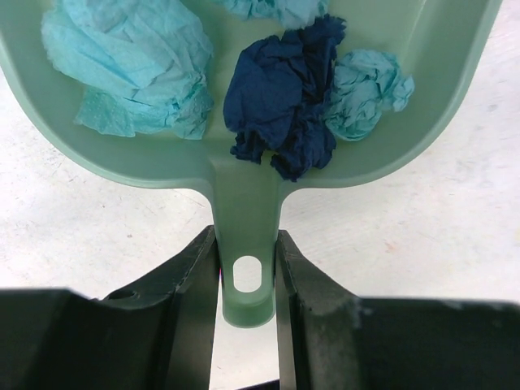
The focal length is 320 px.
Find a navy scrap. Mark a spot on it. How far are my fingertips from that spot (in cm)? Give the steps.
Where the fingertips would meet: pixel (247, 235), depth ~ 14.9 cm
Navy scrap: pixel (279, 101), depth ~ 9.0 cm
Forward = object depth - fingertip depth = 9.0 - 14.9 = -5.9 cm
Right of the fingertips ~ 1.1 cm
Down from the fingertips ~ -4.4 cm
Straight-line distance = sqrt(forward**2 + right**2 + down**2) = sqrt((-5.9)**2 + 1.1**2 + (-4.4)**2) = 7.4 cm
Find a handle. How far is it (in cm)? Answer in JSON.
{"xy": [246, 211], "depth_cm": 12.3}
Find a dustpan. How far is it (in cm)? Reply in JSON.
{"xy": [455, 73], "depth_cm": 9.5}
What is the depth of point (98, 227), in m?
0.232
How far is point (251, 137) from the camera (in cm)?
9.6
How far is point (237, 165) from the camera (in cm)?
11.5
